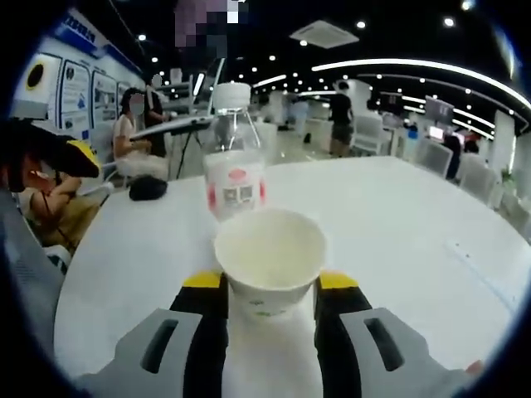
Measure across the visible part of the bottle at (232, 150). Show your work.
Physical size: about 4.8 cm
Opposite edges: (205, 153), (261, 147)
Apparent size = sqrt((261 - 205)^2 + (153 - 147)^2) = 56 px
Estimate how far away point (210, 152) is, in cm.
13.7
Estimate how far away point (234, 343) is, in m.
0.100
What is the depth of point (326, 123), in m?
4.004
